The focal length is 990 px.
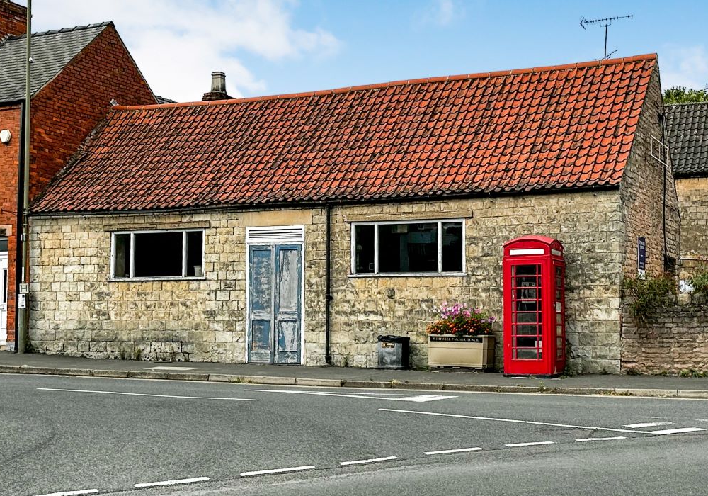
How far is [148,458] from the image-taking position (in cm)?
940

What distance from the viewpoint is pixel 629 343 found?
18932mm

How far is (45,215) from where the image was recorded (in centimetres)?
2466

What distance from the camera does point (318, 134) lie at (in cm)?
2431

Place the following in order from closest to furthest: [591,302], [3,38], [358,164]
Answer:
[591,302], [358,164], [3,38]

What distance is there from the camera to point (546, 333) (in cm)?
1823

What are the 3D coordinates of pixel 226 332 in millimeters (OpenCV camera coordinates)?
(-2914, 1930, 22582)

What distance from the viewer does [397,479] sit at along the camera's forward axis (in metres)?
8.30

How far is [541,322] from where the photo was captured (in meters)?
18.3

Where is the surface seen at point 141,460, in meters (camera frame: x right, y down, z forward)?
(-2.01, 2.00, 9.34)

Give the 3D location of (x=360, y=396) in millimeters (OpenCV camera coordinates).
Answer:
(103, 2264, 15060)

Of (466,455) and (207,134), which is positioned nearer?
(466,455)

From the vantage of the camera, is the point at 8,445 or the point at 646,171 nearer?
the point at 8,445

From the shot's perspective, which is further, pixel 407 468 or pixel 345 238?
pixel 345 238

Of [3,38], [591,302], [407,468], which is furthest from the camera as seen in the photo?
[3,38]

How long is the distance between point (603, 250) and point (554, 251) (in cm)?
128

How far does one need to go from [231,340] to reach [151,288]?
249cm

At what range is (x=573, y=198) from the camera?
64.2ft

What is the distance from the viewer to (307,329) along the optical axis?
21861 mm

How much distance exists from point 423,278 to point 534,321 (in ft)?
10.4

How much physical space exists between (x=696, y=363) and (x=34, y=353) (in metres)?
15.6

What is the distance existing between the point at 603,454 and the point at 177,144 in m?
18.5

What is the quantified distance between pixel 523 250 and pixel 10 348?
1381cm
